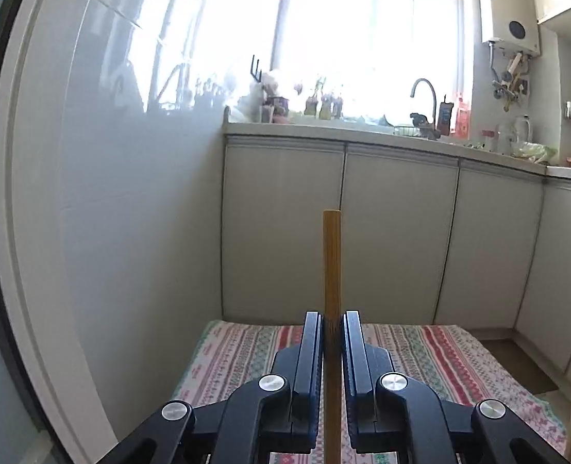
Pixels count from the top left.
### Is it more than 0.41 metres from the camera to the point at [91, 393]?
No.

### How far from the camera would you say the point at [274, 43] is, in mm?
Somewhere near 1557 millimetres.

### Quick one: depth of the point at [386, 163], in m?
About 0.986 metres.

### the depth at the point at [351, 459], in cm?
Approximately 32.2 centimetres.

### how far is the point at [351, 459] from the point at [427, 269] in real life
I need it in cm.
I'd say 85.1 centimetres.

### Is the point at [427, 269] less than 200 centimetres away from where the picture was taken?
Yes.

